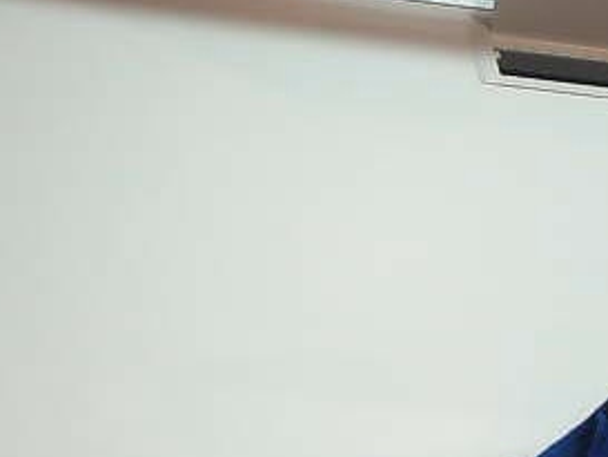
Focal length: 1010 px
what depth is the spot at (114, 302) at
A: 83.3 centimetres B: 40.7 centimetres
B
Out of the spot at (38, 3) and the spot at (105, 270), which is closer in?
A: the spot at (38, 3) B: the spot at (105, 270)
B
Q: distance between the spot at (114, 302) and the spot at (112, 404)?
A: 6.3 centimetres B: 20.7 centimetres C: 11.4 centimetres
A
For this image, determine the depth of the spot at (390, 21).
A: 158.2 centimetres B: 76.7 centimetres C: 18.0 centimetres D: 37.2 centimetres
B
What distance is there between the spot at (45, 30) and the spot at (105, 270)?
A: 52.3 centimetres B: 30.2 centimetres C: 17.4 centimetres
B
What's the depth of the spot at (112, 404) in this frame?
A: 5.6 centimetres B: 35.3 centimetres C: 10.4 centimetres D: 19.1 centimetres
B
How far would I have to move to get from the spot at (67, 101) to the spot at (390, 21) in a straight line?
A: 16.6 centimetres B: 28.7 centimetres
B
